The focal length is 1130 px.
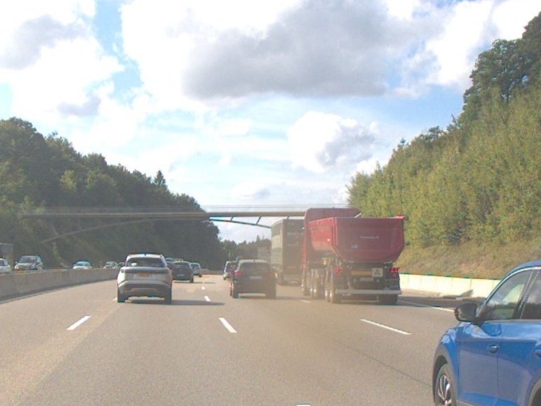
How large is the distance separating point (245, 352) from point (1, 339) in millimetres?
5045

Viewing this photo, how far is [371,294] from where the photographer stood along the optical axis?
4454cm

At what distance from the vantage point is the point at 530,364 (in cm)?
767

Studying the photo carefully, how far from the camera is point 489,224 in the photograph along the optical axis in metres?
69.7

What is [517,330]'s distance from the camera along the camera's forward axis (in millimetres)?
7881

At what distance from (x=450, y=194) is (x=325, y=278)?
124ft

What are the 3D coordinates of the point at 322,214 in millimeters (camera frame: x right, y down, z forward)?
(2226, 491, 49061)

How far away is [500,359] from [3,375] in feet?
25.7

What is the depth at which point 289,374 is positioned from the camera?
15.1m

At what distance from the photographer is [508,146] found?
70.3m

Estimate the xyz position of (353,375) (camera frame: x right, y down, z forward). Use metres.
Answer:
(1.11, 2.21, 15.19)

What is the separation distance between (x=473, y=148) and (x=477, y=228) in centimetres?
1183

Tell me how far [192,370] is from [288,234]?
5347 centimetres

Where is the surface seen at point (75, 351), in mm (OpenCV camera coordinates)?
(-3225, 2334, 18384)

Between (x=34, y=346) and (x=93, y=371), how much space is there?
4.32 m

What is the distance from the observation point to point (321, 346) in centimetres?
2006

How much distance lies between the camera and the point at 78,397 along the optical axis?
12.2 meters

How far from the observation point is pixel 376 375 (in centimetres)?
1480
